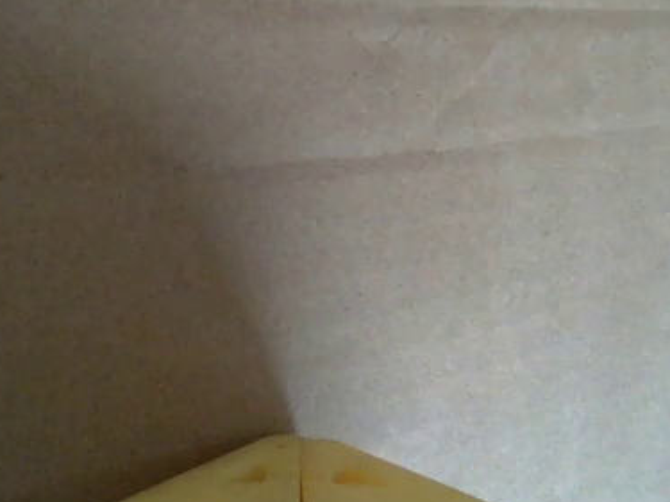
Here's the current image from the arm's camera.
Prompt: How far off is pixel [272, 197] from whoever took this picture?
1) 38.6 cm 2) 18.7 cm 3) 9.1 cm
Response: 3

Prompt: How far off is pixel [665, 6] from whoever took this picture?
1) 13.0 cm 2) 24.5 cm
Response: 1

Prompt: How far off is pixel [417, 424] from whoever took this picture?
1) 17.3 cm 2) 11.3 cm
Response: 2

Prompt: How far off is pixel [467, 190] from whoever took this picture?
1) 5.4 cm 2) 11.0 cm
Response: 2

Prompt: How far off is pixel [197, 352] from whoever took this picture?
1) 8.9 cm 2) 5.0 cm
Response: 1

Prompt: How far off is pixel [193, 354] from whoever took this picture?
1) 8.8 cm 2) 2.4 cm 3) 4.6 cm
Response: 1

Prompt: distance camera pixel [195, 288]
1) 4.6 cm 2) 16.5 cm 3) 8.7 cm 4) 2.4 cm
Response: 3

